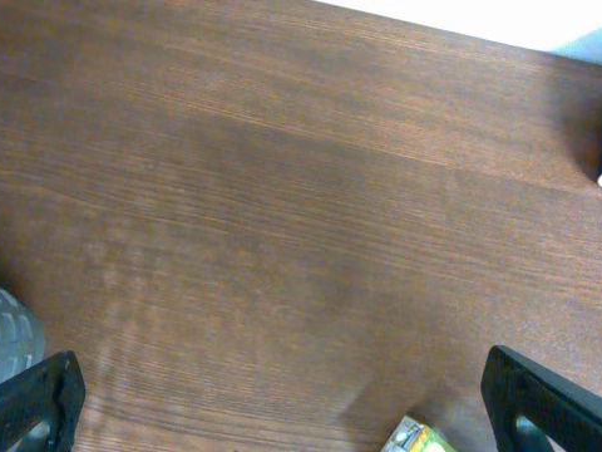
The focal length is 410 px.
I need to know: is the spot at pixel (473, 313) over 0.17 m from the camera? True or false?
True.
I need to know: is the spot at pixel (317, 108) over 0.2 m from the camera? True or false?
True.
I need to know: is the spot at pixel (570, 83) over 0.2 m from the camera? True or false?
True.
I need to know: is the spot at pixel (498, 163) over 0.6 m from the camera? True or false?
False.
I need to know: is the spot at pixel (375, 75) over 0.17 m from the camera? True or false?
True.
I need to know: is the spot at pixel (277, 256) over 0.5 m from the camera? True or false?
False.
